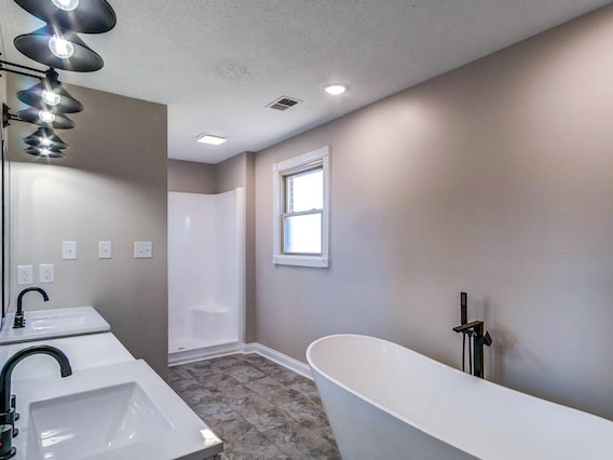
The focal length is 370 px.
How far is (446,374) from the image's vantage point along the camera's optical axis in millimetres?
2115

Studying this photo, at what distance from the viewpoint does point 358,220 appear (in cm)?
310

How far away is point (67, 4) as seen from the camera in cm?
93

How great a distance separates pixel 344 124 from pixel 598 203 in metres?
2.01

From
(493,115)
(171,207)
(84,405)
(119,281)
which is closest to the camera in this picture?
(84,405)

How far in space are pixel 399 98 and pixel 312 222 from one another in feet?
4.84

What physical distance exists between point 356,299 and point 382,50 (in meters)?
1.92

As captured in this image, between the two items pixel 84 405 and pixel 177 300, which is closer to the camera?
pixel 84 405

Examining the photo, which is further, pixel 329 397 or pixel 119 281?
pixel 119 281

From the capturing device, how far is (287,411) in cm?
285

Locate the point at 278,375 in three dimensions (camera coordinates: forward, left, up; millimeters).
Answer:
(3654, 273, -1444)

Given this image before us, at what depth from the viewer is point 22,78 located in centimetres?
244

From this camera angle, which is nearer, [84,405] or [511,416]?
[84,405]

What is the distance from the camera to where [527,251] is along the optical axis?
201cm

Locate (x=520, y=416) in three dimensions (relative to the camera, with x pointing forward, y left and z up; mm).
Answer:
(1756, -1037, -901)

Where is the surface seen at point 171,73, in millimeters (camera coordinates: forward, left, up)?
(2462, 903, 1041)

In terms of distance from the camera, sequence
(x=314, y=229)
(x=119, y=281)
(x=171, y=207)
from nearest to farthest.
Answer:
(x=119, y=281) → (x=314, y=229) → (x=171, y=207)

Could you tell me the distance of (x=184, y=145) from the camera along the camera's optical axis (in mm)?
4229

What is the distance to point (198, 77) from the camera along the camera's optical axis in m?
2.51

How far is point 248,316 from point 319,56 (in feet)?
10.3

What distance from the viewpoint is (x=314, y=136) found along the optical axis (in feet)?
11.8

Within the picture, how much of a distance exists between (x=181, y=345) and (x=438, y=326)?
327 centimetres

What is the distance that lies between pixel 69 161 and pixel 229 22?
5.12 feet
